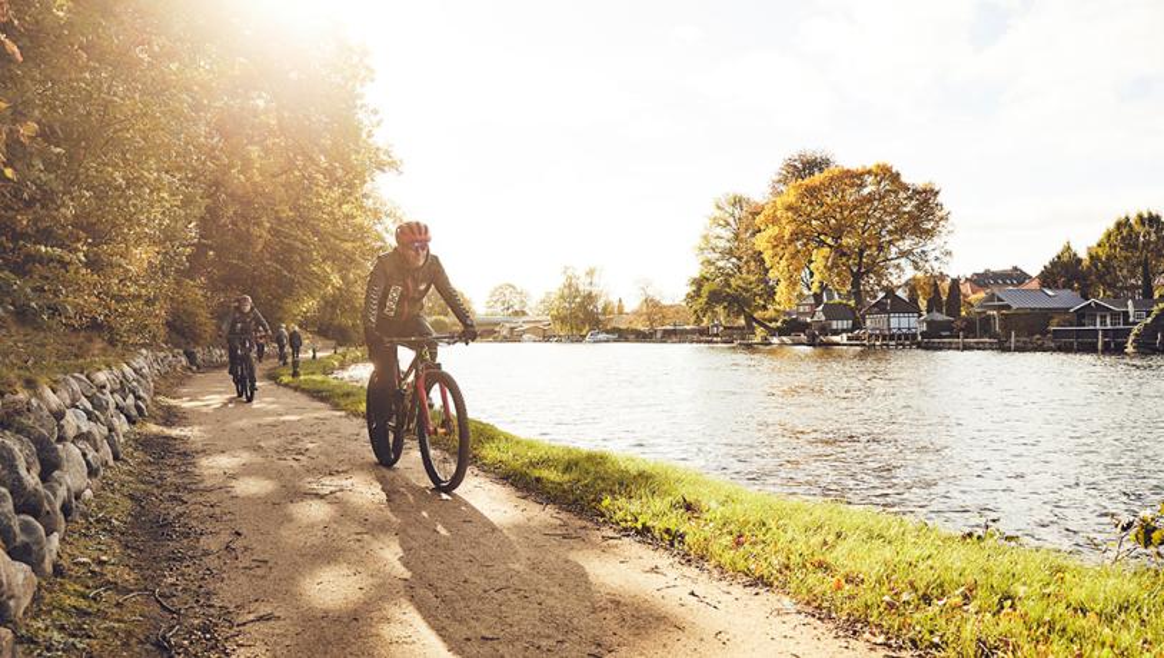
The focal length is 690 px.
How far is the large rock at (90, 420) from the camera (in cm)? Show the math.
Edge pixels: (69, 409), (107, 432)
Actual span ≈ 43.6 cm
Span in pixels = √((107 - 69)² + (432 - 409)²) = 44 px
Distance from the camera = focal length × actual span / span in pixels = 690 × 43.6 / 44 = 683.7 cm
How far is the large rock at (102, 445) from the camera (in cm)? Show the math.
Edge pixels: (98, 424), (107, 466)
Actual span ≈ 40.7 cm
Span in pixels = √((107 - 98)² + (466 - 424)²) = 43 px
Distance from the camera = focal length × actual span / span in pixels = 690 × 40.7 / 43 = 653.1 cm
